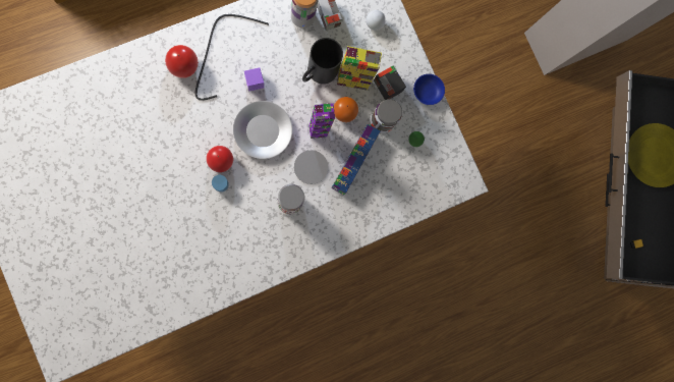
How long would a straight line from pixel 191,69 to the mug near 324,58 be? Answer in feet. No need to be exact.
Roughly 1 foot in a straight line.
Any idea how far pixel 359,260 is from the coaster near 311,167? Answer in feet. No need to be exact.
Approximately 3 feet.
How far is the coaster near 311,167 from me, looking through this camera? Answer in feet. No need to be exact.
5 feet, roughly.
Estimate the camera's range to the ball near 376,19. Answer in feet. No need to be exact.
Approximately 5 feet.
